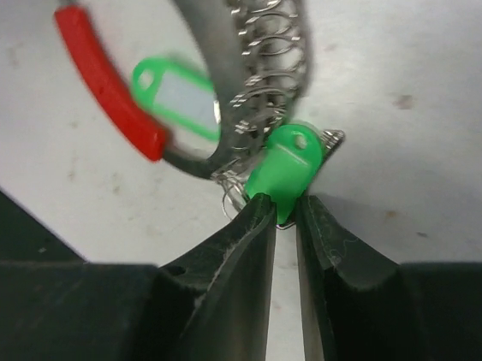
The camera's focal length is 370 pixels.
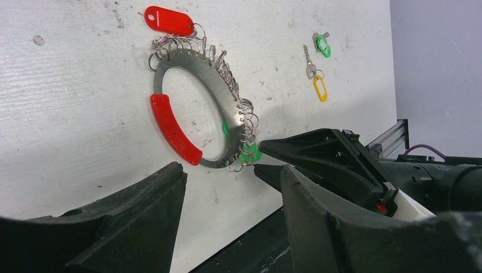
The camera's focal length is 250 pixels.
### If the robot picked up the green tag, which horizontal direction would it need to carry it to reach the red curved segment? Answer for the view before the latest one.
Left.

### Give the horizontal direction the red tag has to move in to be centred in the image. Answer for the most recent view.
Right.

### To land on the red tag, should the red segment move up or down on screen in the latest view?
Up.

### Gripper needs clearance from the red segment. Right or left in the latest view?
Right.

